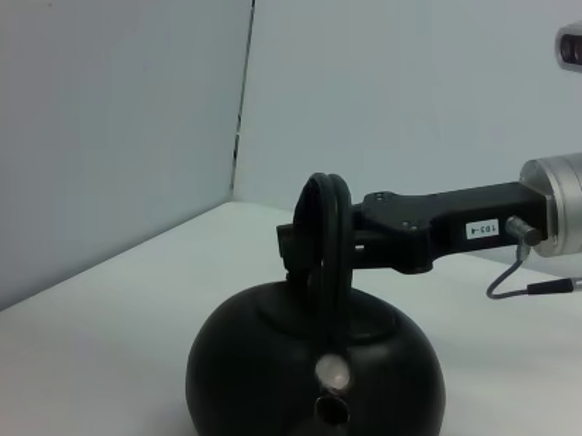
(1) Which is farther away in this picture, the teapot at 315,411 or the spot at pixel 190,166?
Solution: I'd go with the spot at pixel 190,166.
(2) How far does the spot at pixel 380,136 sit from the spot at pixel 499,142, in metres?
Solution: Approximately 0.112 metres.
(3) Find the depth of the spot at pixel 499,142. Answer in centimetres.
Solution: Roughly 81.9 centimetres.
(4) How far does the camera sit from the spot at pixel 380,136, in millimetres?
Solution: 858 millimetres from the camera.
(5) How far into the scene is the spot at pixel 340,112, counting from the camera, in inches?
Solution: The camera is 34.1 inches from the spot at pixel 340,112.
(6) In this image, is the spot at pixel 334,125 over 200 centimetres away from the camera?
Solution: no
